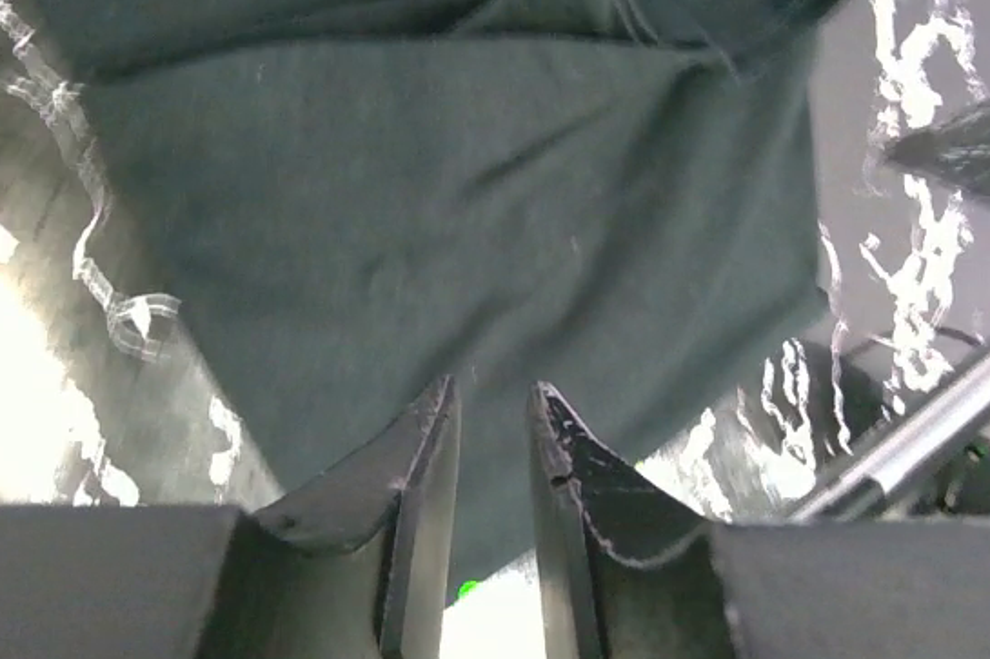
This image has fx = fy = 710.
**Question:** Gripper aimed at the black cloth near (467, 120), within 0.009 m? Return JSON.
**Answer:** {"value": false}

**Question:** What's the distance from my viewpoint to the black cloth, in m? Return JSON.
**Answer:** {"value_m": 0.248}

